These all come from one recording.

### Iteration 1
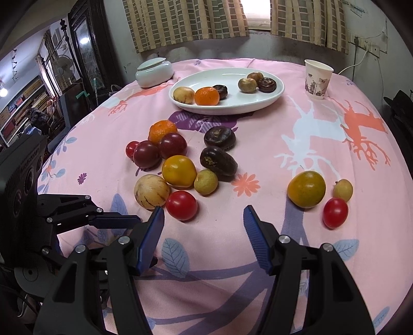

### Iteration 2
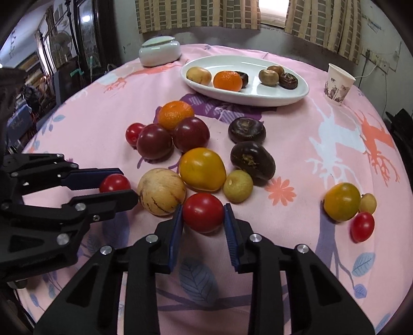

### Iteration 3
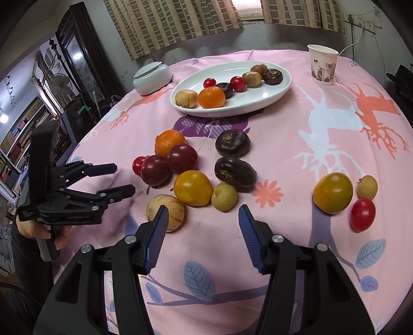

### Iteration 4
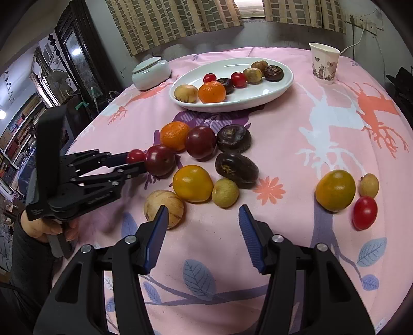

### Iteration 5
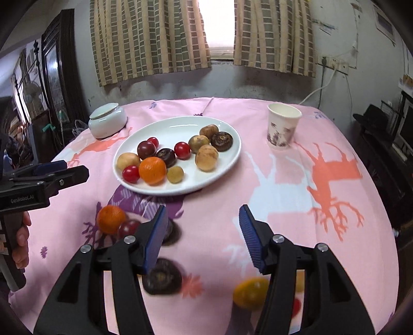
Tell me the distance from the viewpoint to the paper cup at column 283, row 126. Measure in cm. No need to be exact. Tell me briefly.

Somewhere near 26 cm.

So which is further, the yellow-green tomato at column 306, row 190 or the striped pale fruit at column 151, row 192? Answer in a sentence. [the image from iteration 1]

The striped pale fruit lies farther out.

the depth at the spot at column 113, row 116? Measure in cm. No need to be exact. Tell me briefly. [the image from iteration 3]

44 cm or so.

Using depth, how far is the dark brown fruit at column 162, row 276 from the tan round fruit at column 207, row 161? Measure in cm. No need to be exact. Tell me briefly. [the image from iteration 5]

Around 18 cm.

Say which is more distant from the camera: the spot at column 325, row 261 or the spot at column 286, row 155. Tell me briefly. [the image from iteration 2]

Farther: the spot at column 286, row 155

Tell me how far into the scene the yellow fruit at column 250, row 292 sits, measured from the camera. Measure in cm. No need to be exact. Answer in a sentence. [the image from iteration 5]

The yellow fruit at column 250, row 292 sits about 11 cm away.

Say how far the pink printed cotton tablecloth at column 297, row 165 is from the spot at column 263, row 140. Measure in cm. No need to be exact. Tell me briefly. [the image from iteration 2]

5 cm

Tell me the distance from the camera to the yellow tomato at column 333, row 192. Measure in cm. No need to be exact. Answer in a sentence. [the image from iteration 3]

I'd say 10 cm.

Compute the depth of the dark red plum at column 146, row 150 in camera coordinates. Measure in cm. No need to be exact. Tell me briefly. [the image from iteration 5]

29 cm or so.

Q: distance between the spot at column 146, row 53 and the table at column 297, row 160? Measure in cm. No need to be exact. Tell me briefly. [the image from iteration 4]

Best guess: 141 cm.

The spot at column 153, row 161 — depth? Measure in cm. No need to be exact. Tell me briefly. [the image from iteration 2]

Approximately 17 cm.

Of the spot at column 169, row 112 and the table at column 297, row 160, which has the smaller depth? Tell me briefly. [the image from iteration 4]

Going with the table at column 297, row 160.

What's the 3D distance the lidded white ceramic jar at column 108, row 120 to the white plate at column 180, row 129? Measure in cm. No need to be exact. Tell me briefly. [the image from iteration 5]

Approximately 24 cm.

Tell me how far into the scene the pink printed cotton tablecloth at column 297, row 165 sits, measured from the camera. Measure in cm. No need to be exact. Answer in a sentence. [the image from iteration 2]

It's about 16 cm away.

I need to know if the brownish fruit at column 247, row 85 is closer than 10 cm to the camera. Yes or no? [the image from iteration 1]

no

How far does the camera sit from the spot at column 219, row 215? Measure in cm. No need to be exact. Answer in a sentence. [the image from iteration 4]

I'd say 15 cm.

